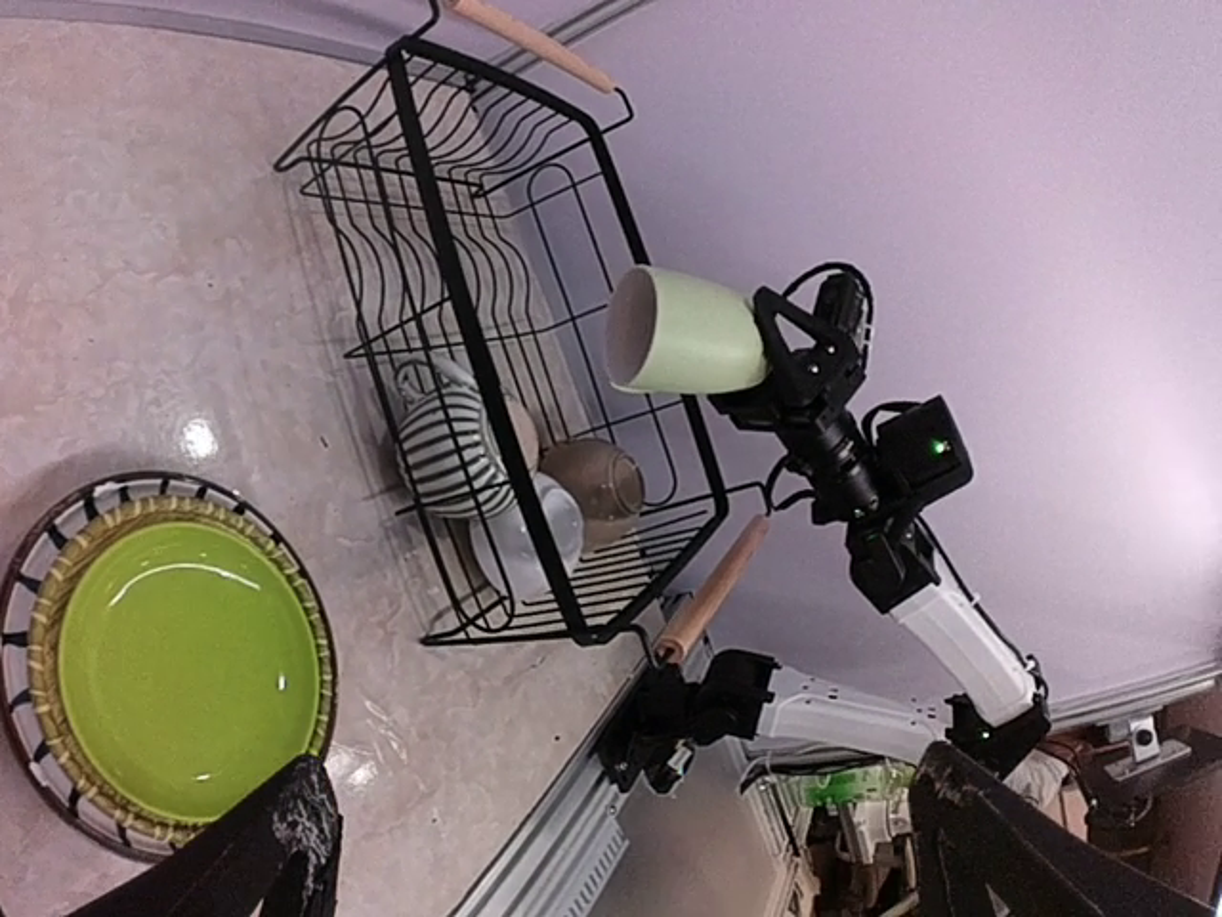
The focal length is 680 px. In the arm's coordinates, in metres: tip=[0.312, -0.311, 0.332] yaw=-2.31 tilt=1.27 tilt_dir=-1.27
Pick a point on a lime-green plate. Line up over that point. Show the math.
Lime-green plate: pixel (188, 658)
Spot straight below the gripper: (99, 746)
Error right in the picture ≈ 0.044 m
Error up in the picture ≈ 0.055 m
Picture right, in the arm's axes = (cos(yaw), sin(yaw)) = (cos(-2.31), sin(-2.31)) = (-0.674, -0.739)
Picture up, in the arm's axes = (-sin(yaw), cos(yaw)) = (0.739, -0.674)
Move = error right × picture right + error up × picture up = 0.044 × (-0.674, -0.739) + 0.055 × (0.739, -0.674) = (0.011, -0.070) m
Target = tip + move = (0.312, -0.311) + (0.011, -0.070) = (0.323, -0.381) m
Distance to move = √(0.011² + (-0.070)²) = 0.071 m
Lined up before moving (within 0.02 m)? 0.071 ≥ 0.02, so no
